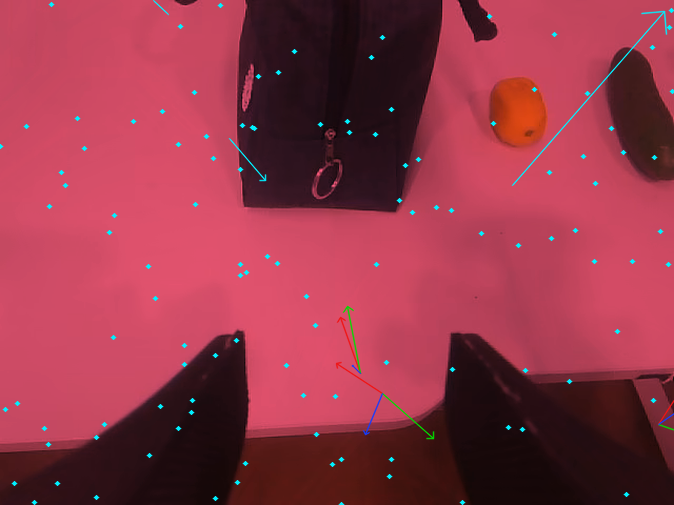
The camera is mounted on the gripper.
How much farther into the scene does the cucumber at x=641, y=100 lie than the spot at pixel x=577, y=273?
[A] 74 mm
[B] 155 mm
[A]
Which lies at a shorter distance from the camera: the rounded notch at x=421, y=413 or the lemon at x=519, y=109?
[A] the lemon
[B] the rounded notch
[B]
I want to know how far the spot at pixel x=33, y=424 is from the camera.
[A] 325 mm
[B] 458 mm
[A]
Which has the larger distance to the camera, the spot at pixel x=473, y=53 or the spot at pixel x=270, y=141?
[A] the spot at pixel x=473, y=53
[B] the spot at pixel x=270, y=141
[A]
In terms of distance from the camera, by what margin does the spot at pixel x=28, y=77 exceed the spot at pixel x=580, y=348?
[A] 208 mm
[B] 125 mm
[B]
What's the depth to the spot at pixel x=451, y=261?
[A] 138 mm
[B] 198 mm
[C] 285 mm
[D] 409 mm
[D]
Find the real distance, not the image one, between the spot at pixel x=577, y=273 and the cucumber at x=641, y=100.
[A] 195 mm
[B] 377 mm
[A]
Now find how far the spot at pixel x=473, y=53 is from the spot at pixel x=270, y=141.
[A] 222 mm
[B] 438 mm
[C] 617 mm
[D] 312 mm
[D]
